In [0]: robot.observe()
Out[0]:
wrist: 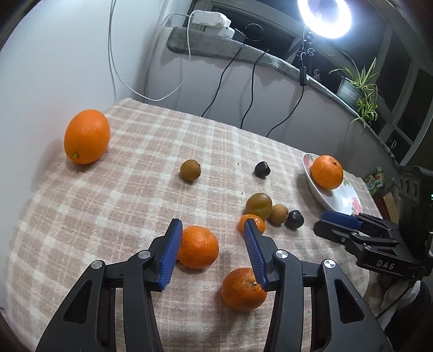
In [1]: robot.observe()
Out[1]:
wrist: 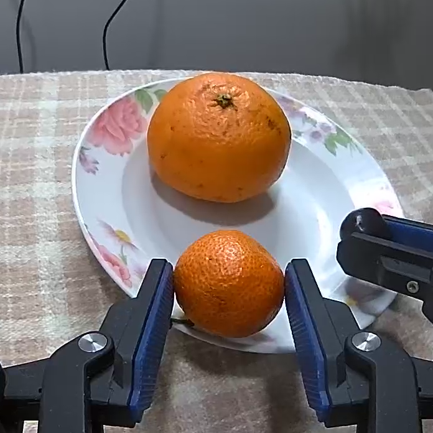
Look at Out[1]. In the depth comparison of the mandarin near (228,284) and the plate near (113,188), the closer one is the mandarin.
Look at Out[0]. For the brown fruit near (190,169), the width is 0.025 metres.
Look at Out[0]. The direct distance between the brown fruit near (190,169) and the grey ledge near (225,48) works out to 0.391 metres.
